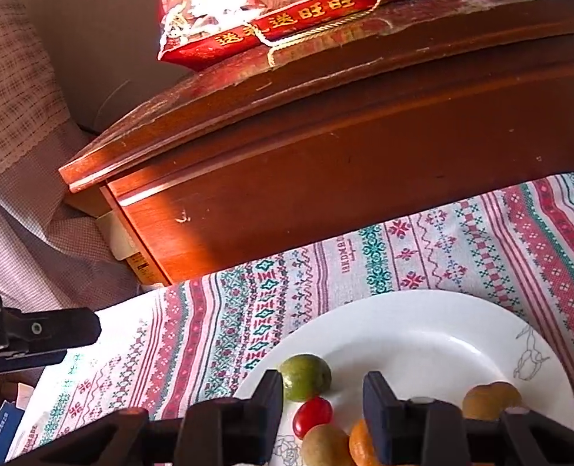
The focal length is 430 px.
From the viewpoint of this shot, is the white plate at [419, 336] under 50 centimeters away? Answer yes or no.
Yes.
In terms of distance to the camera, which is greater: the spot at [561, 247] or the spot at [364, 147]? Tell me briefly.
Probably the spot at [364, 147].
i need the depth for the spot at [25, 89]
Tell me briefly.
56.7 centimeters.
